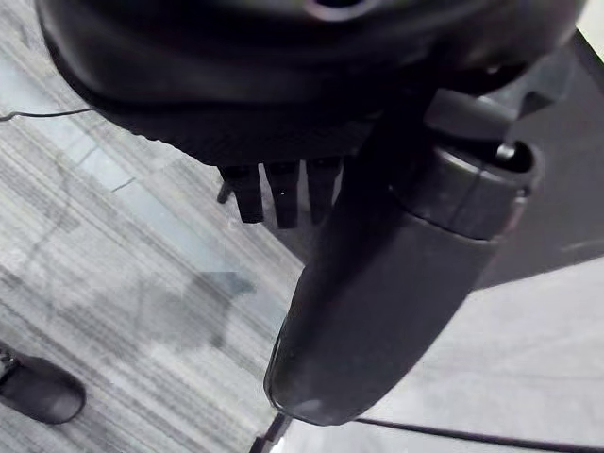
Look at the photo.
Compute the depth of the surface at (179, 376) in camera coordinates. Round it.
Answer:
That's 0.56 m.
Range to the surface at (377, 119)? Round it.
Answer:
Approximately 0.06 m.
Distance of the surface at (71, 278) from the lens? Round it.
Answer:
Around 0.52 m.
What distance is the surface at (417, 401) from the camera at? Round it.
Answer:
It's about 0.38 m away.
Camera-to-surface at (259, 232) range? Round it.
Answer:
Around 0.75 m.
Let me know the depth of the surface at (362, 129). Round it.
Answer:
Its depth is about 0.07 m.
